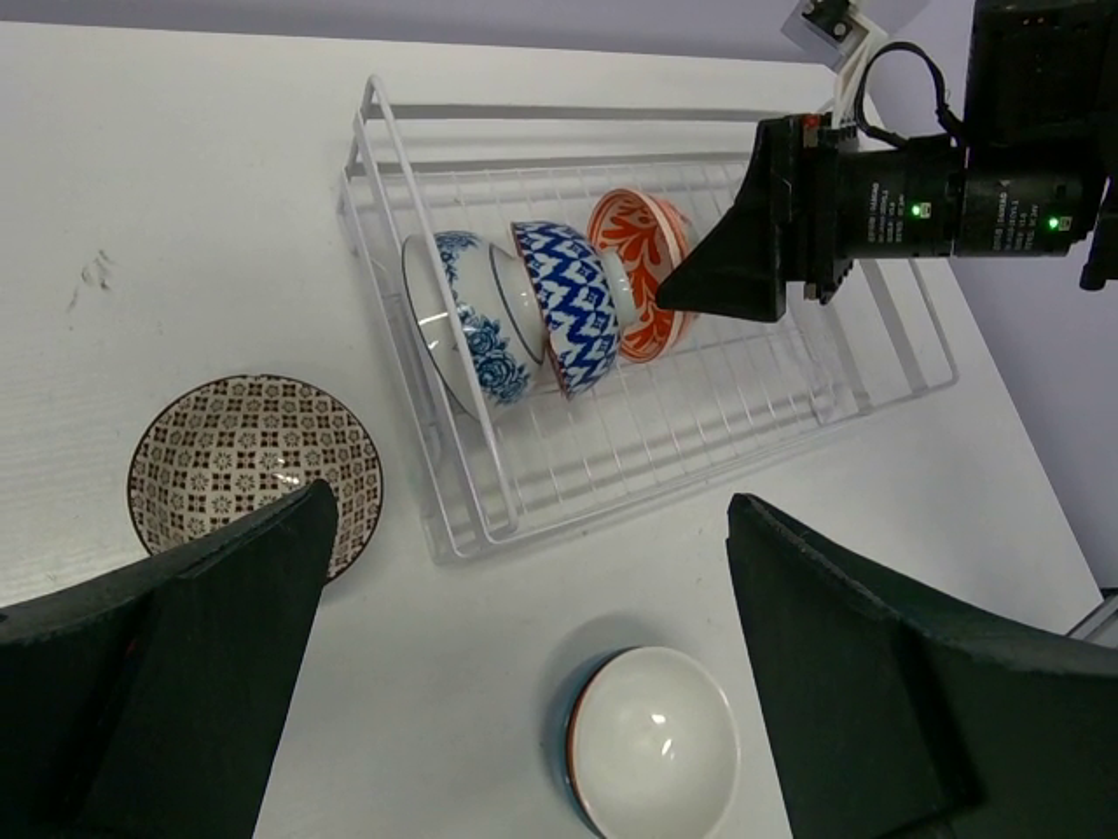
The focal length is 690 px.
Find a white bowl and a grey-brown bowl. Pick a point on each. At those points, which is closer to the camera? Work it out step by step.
White bowl: at (655, 745), depth ≈ 45.8 cm
Grey-brown bowl: at (236, 458), depth ≈ 38.0 cm
Compare the depths: 38.0 < 45.8
Answer: grey-brown bowl
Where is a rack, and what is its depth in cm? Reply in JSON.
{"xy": [734, 437], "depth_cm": 58.6}
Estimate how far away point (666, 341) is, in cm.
42.8
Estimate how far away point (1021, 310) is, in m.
0.79
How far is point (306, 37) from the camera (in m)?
0.52
